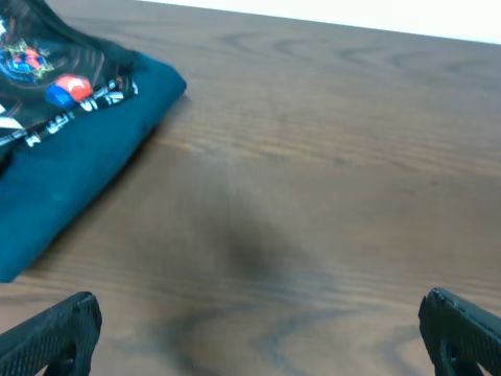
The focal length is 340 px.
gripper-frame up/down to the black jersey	Up: 3.1 cm.
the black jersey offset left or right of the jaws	Left: 22.1 cm.
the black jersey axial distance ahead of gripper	25.2 cm.
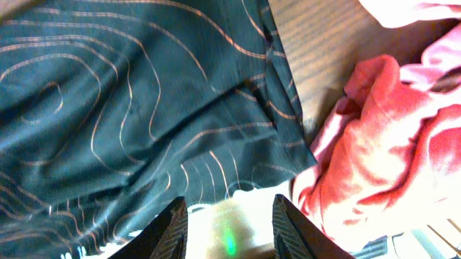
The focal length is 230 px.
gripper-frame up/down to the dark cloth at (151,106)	Up: 1.9 cm.
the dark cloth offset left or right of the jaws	Left: 5.2 cm.
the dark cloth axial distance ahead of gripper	7.6 cm.
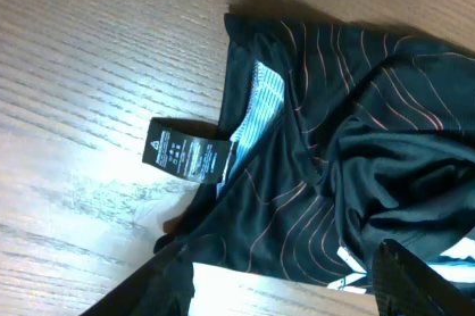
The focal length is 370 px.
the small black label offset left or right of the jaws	Left: 5.4 cm.
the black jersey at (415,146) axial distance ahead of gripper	13.9 cm.
